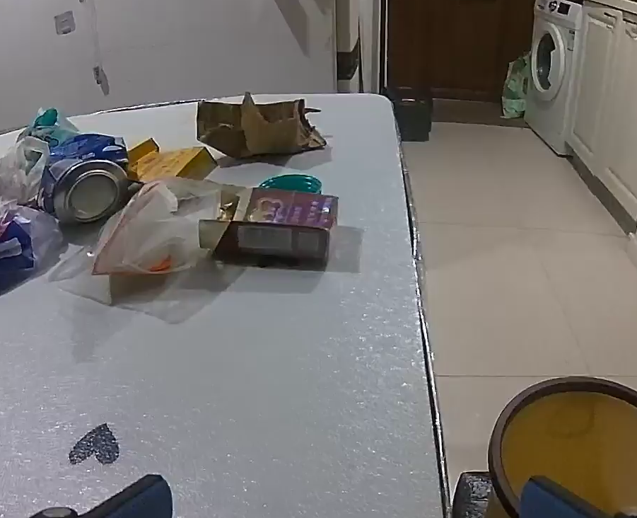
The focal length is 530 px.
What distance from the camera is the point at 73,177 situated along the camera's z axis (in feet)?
1.289

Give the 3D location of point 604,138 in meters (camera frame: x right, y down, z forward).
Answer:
(1.213, -0.572, 2.010)

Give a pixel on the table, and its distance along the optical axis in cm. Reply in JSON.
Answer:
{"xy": [277, 372], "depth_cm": 26.5}

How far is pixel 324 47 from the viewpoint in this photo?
46.26 inches

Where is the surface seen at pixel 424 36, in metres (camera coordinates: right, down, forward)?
(0.622, -1.395, 3.014)

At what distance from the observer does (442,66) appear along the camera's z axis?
3.114 metres

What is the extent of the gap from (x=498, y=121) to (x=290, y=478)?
3123 mm

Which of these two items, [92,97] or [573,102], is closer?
[92,97]

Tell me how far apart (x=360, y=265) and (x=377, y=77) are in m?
2.810

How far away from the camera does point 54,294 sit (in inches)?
13.45

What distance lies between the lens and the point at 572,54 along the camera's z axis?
222.9 cm

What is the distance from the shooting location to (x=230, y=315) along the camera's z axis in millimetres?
306

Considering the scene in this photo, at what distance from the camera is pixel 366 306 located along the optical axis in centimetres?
30.8

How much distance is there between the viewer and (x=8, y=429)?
23.7cm

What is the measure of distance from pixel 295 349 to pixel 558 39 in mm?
2684

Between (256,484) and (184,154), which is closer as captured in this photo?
(256,484)

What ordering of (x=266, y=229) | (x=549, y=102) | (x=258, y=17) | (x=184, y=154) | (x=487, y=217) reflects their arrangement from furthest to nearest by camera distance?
(x=549, y=102)
(x=487, y=217)
(x=258, y=17)
(x=184, y=154)
(x=266, y=229)

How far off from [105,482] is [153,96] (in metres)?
1.209
